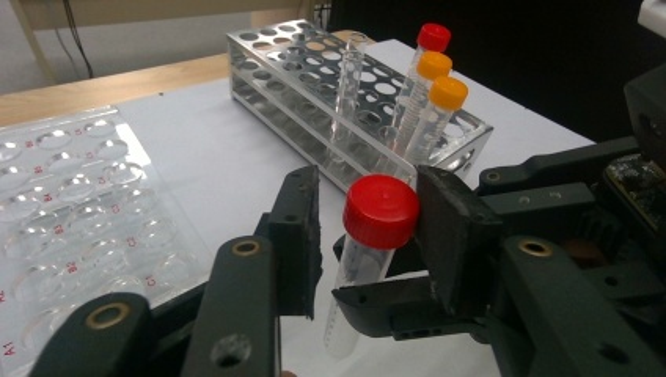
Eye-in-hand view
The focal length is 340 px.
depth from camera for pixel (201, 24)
221.6 cm

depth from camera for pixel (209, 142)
32.3 cm

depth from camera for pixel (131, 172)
19.1 cm

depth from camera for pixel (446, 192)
7.9 cm

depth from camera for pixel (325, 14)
186.8 cm

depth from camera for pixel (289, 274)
7.9 cm

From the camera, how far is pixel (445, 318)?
10.6 cm

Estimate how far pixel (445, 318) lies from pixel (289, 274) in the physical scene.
5.7 cm

